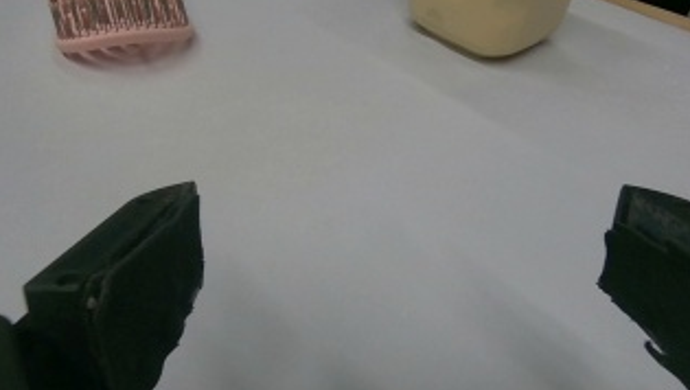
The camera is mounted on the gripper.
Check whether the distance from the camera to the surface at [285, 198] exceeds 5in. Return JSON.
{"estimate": true}
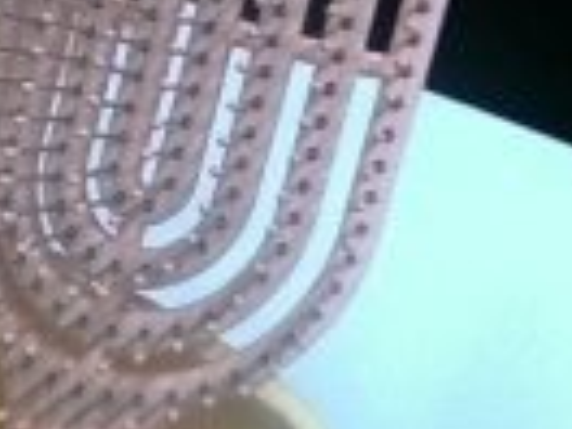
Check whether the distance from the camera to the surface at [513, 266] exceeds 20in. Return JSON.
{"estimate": false}
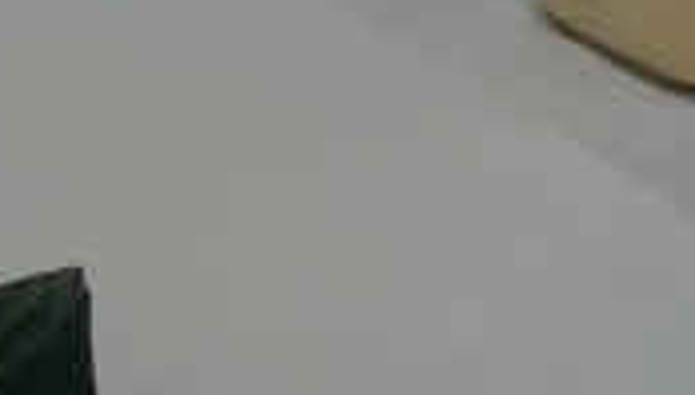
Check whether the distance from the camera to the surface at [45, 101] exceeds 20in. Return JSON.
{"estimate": false}
